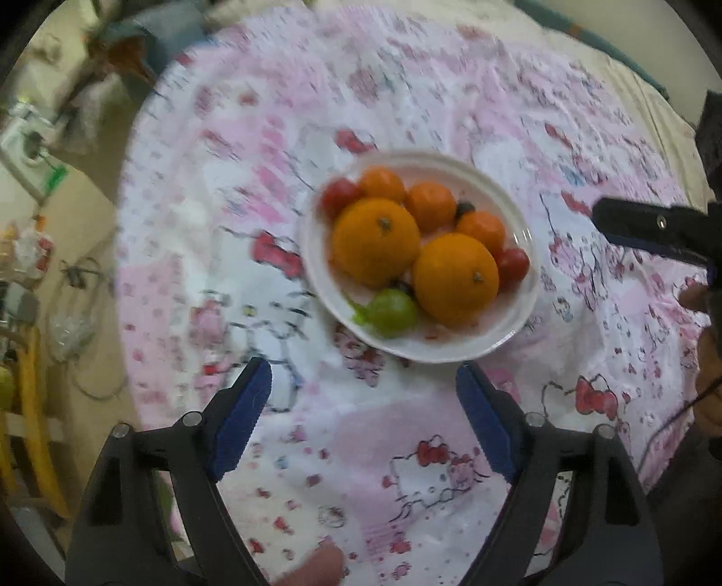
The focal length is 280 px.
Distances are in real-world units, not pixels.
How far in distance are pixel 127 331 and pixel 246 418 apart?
0.215 meters

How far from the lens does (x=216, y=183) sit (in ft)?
0.696

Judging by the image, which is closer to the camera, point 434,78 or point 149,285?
point 149,285

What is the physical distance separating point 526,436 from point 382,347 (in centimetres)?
11.4

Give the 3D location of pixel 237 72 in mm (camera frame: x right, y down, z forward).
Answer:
(-177, -305, 272)

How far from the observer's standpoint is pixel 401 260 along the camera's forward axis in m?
0.185

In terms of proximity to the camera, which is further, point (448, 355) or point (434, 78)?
point (434, 78)

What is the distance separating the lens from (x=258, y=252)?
0.633 feet

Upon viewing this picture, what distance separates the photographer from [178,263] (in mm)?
201

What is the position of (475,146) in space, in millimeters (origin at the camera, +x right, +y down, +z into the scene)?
(133, -168, 277)

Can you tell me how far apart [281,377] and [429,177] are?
0.712 feet

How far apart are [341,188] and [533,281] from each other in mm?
172

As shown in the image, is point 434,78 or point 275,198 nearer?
point 275,198

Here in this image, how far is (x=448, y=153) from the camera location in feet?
0.881

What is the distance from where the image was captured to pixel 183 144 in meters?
0.239

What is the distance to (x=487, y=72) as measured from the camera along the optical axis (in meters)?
0.342

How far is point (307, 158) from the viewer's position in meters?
0.254

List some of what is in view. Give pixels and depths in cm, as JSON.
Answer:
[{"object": "large orange", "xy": [456, 278], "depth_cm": 16.8}, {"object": "white plate", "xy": [523, 310], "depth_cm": 18.8}, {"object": "green tomato", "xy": [391, 311], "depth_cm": 17.4}, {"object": "red tomato", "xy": [512, 265], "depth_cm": 19.2}]
